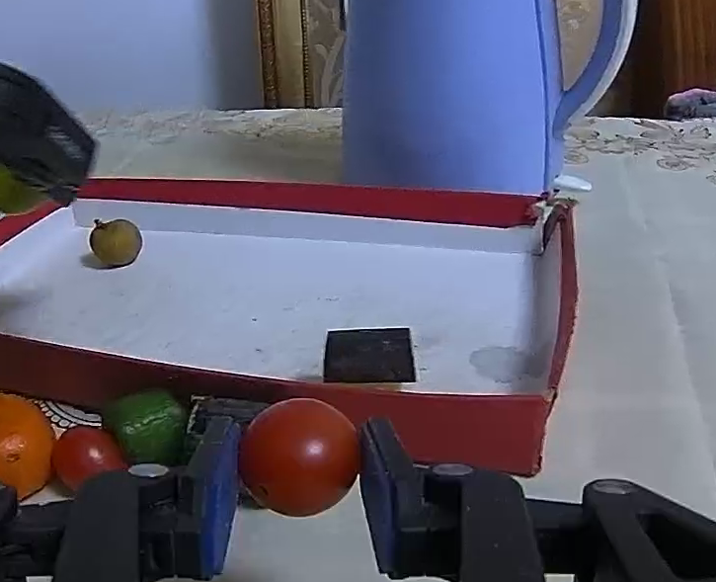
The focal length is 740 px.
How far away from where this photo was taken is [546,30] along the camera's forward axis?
0.442 metres

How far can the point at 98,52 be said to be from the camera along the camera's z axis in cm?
112.7

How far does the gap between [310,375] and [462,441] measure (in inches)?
3.43

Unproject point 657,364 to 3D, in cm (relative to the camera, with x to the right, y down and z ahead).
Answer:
(13.7, 3.4, 31.8)

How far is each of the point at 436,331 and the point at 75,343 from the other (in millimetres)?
175

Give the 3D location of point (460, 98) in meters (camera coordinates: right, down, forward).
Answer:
(0.065, -0.119, 0.445)

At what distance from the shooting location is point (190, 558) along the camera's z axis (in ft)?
0.305

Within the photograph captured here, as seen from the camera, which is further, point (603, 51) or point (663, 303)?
point (603, 51)

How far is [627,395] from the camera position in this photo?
0.298m

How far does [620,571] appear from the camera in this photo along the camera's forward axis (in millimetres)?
73

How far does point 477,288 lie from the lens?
383 mm

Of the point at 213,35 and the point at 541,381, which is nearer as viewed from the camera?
the point at 541,381

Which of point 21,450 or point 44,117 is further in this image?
point 21,450

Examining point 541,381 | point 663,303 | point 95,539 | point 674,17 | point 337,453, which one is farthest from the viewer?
point 674,17

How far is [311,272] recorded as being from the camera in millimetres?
406

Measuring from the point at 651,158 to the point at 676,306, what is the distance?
0.262 meters

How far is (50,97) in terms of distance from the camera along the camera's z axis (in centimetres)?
21.1

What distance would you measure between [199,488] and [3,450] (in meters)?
0.173

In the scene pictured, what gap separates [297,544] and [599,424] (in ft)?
0.429

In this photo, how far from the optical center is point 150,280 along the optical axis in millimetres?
401

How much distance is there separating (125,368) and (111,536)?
20.5 cm

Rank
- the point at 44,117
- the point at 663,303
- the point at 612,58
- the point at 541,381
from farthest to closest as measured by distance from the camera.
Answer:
the point at 612,58
the point at 663,303
the point at 541,381
the point at 44,117

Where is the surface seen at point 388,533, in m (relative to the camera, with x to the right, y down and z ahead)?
(0.005, 0.035, 0.102)
